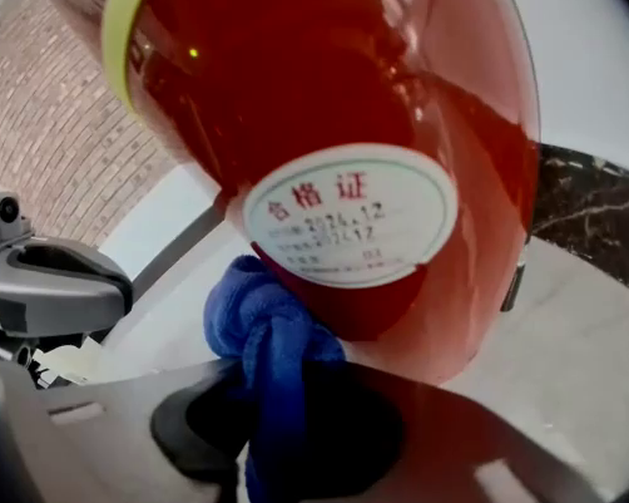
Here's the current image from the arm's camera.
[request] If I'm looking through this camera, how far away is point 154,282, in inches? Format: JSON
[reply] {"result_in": 29.6}
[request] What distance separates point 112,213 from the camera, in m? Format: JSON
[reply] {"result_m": 0.595}
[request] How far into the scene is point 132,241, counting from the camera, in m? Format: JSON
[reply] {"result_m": 0.667}
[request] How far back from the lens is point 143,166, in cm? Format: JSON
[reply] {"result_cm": 61.1}
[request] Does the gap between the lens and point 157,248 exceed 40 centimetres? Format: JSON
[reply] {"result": true}
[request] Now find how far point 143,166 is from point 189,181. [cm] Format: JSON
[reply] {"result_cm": 23.9}
